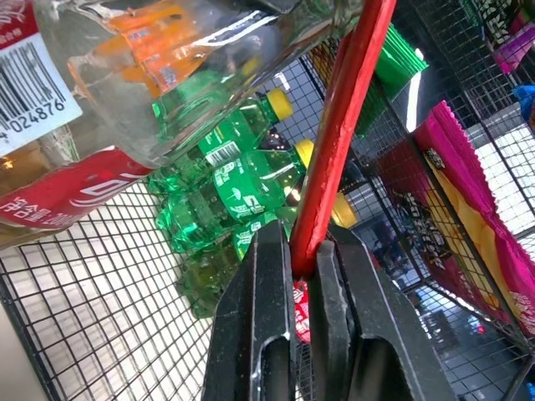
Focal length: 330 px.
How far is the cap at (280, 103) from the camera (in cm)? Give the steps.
Physical span: about 2.9 cm
Edge pixels: (273, 89), (287, 116)
Span in the image = sqrt((287 - 273)^2 + (116 - 89)^2) = 30 px
Distance from the camera = focal length * physical span / span in the image = 330 * 2.9 / 30 = 31.9 cm
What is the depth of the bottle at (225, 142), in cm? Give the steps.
Physical span: about 15.1 cm
Edge pixels: (163, 193), (286, 95)
Span in the image = sqrt((286 - 163)^2 + (193 - 95)^2) = 157 px
Distance from the camera = focal length * physical span / span in the image = 330 * 15.1 / 157 = 31.7 cm
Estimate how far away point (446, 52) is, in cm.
35.7
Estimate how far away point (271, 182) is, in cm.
29.2
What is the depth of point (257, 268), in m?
0.07
